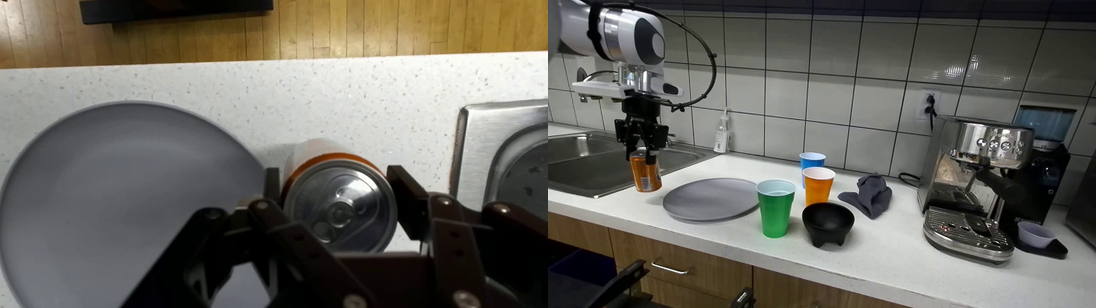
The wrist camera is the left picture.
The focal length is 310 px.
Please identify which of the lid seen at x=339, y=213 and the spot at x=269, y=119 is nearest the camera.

the lid seen at x=339, y=213

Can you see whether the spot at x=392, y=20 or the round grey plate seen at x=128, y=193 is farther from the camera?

the spot at x=392, y=20

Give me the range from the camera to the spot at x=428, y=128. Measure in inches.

about 11.0 in

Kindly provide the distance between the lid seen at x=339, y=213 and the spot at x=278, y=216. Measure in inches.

about 2.0 in

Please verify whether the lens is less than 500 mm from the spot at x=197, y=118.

yes

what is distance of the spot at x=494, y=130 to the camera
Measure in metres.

about 0.278 m

